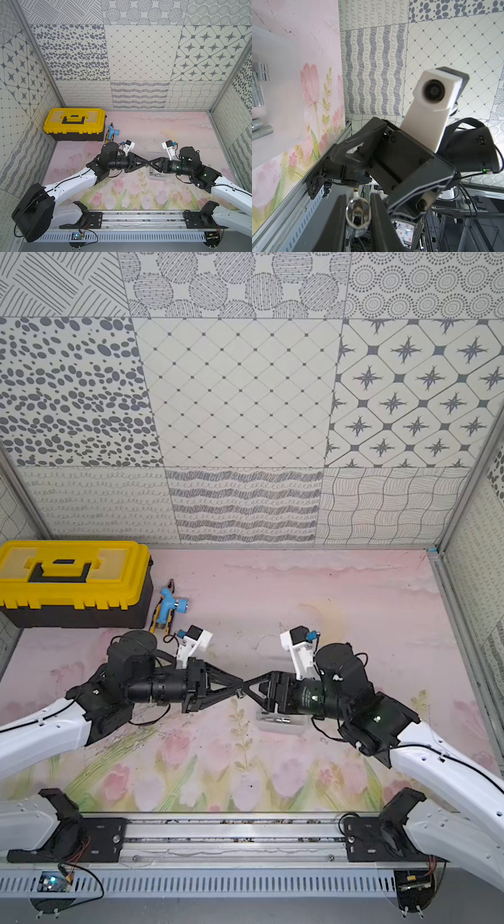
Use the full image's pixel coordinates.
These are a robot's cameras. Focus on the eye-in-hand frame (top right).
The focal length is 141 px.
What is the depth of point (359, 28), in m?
0.603
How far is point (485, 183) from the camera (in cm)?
67.3
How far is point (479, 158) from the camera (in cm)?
18.5
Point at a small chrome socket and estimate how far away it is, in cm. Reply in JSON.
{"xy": [357, 213], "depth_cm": 7.5}
